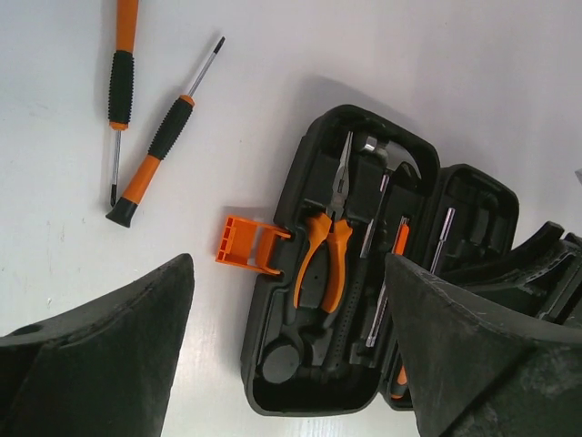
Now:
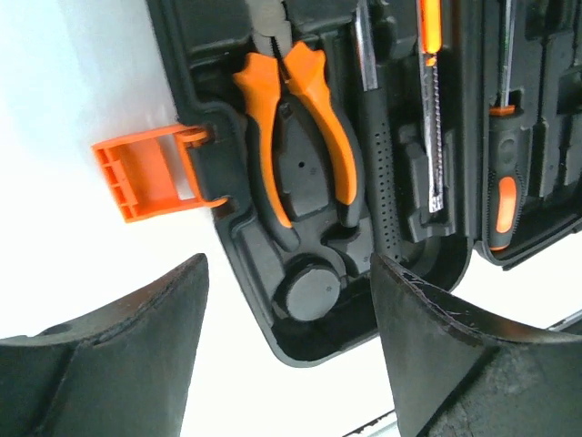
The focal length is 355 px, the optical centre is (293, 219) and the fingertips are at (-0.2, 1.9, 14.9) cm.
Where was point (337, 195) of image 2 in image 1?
[323, 305]
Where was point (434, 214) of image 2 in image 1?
[367, 349]
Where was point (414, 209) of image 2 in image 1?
[358, 338]
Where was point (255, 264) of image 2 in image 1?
[270, 319]
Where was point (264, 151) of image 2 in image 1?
[306, 259]
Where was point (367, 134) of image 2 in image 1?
[352, 280]
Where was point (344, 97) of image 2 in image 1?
[350, 256]
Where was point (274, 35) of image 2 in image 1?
[335, 211]
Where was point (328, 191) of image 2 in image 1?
[320, 300]
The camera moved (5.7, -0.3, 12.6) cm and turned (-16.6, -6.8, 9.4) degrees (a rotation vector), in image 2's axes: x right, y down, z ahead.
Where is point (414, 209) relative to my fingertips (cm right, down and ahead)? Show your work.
Match in image 1: (358, 338)
Lens distortion: small
Without the rotation = (358, 338) rotated by (16.6, 6.8, -9.4) degrees = (409, 218)
Disparity in y = 218 - 209 = 9 px, too small to triangulate
Depth: about 20.4 cm
Right of the camera = (x - centre x) * depth / focal length = (414 - 293) * 20.4 / 355 = 7.0 cm
Down from the camera = (y - centre y) * depth / focal length = (209 - 219) * 20.4 / 355 = -0.6 cm
Offset = (right, down, depth) - fingertips = (7.0, -0.6, 20.4) - (-0.2, 1.9, 14.9) = (7.2, -2.5, 5.5) cm
Would closing now pinch that exact spot? no
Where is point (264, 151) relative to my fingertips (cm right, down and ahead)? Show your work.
Match in image 1: (306, 259)
Lens distortion: small
Without the rotation = (306, 259) rotated by (16.6, 6.8, -9.4) degrees = (347, 149)
Disparity in x = 347 - 264 = 83 px
Pixels from centre = 347 - 293 = 54 px
Depth = (focal length * move right - pixels from centre * move ahead) / disparity = (355 * 5.7 - 54 * 12.6) / 83 = (2023.5 - 680.4) / 83 = 1343.1 / 83 = 16.2 cm
Right of the camera = (x - centre x) * depth / focal length = (264 - 293) * 16.2 / 355 = -1.3 cm
Down from the camera = (y - centre y) * depth / focal length = (151 - 219) * 16.2 / 355 = -3.1 cm
Offset = (right, down, depth) - fingertips = (-1.3, -3.1, 16.2) - (-0.2, 1.9, 14.9) = (-1.1, -5.0, 1.3) cm
Would closing now pinch that exact spot? no
